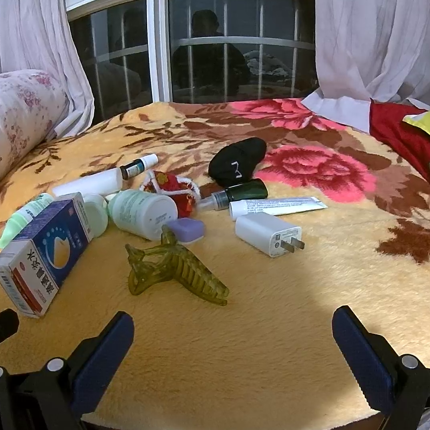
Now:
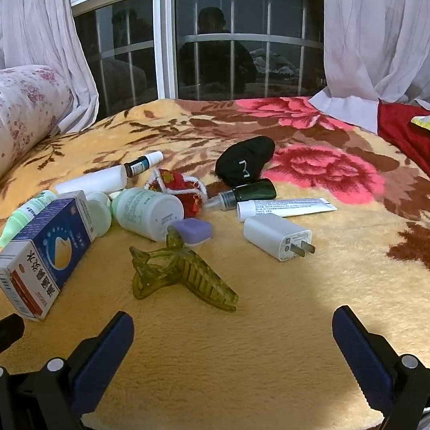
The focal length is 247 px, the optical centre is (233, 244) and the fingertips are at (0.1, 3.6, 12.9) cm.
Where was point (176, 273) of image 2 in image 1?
[169, 270]
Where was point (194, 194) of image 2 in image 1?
[187, 195]
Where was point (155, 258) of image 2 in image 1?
[149, 255]
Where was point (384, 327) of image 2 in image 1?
[373, 319]
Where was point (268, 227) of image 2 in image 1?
[259, 224]
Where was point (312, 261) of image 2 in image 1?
[301, 257]
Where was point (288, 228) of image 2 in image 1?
[279, 226]
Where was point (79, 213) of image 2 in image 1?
[76, 214]
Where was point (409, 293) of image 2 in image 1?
[398, 286]
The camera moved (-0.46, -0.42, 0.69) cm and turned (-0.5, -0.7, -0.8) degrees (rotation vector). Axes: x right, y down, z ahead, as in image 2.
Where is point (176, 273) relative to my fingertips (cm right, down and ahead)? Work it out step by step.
Match in image 1: (169, 270)
Lens distortion: small
Corrected for the turn = (169, 270) rotated by (0.5, 0.7, 0.8) degrees = (172, 267)
Shift in y = 267 − 273 = -6 px, too small to triangulate
Depth by eye ≈ 16.7 cm
Right of the camera ≈ -4.0 cm
Down from the camera ≈ 2.0 cm
From the fingertips = (right, down, depth) − fingertips = (-4.0, 2.0, 16.7) − (0.1, 3.6, 12.9) = (-4.1, -1.6, 3.8) cm
Between the fingers? no
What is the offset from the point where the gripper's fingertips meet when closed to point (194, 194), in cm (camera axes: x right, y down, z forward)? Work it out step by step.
Match in image 1: (187, 195)
Lens distortion: small
Corrected for the turn = (187, 195) rotated by (0.5, 0.7, 0.8) degrees = (191, 192)
Shift in x = 191 − 194 = -3 px, too small to triangulate
Depth by eye ≈ 25.4 cm
Right of the camera = (x − centre x) × depth ÷ focal length = (194 − 233) × 25.4 ÷ 247 = -4.0 cm
Down from the camera = (y − centre y) × depth ÷ focal length = (194 − 244) × 25.4 ÷ 247 = -5.1 cm
From the fingertips = (right, down, depth) − fingertips = (-4.0, -5.1, 25.4) − (0.1, 3.6, 12.9) = (-4.1, -8.7, 12.5) cm
Between the fingers? no
